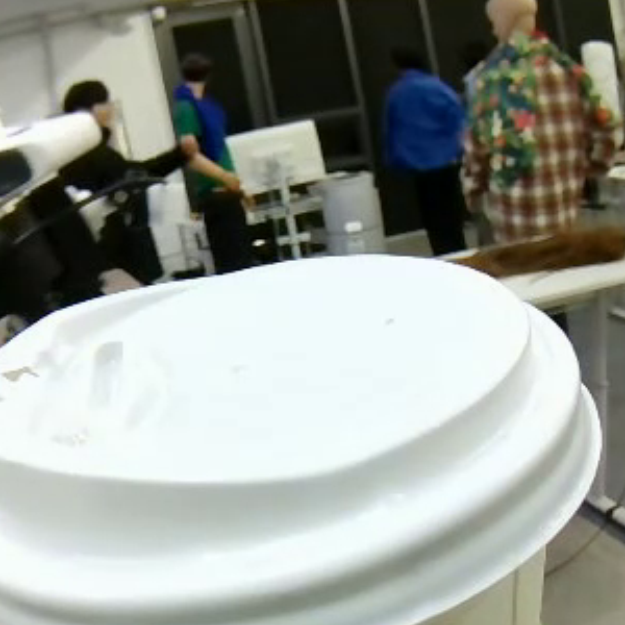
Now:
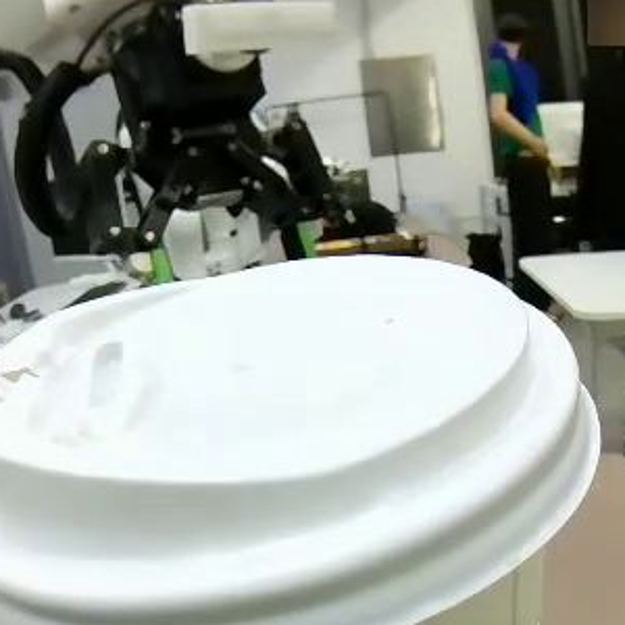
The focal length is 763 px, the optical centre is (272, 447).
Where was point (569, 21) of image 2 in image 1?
[253, 48]
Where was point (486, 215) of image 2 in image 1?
[187, 251]
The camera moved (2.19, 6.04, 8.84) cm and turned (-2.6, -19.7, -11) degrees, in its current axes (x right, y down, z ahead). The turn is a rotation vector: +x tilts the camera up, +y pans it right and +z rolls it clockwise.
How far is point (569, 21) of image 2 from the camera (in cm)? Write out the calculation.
Same point in image 1: (253, 48)
Lens distortion: too large to triangulate
Estimated depth: about 531.9 cm
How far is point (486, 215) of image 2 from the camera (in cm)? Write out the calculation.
Same point in image 1: (187, 251)
Lens distortion: too large to triangulate
Estimated depth: about 569.4 cm
